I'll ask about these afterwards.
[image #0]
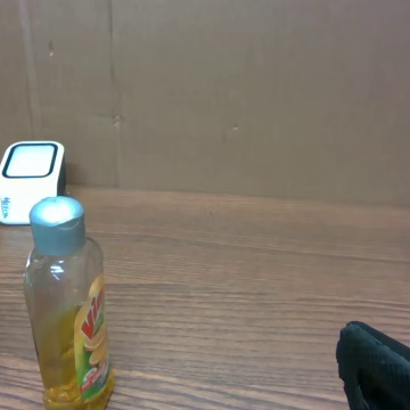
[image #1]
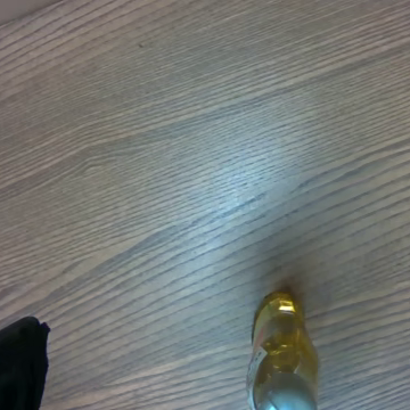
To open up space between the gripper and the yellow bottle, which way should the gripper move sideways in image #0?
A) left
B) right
B
